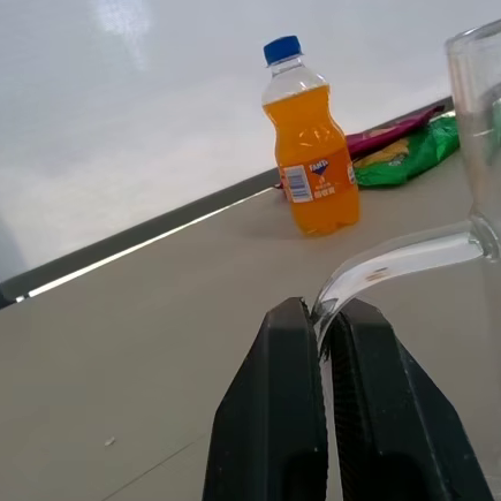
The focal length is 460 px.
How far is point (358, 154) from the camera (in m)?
0.510
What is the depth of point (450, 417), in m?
0.066
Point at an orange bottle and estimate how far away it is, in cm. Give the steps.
Position in the image: (312, 158)
Opposite edges: (283, 37), (331, 231)
Size in the image = √((331 - 283)² + (231 - 37)²) = 200 px
Actual size ≈ 16.2 cm
Depth = focal length × actual size / size in the image = 460 × 16.2 / 200 = 37.3 cm
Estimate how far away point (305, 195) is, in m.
0.385
